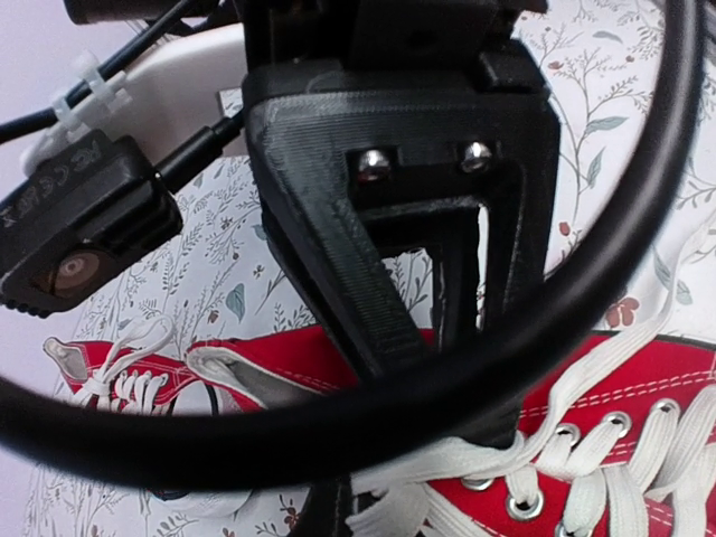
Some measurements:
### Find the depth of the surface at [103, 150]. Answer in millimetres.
70

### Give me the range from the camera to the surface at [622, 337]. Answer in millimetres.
99

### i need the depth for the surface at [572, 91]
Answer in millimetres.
204

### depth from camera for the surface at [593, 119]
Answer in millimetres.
185

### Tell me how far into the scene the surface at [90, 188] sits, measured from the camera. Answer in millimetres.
67

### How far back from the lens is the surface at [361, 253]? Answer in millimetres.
68

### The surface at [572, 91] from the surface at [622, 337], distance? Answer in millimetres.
180

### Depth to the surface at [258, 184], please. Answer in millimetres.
72

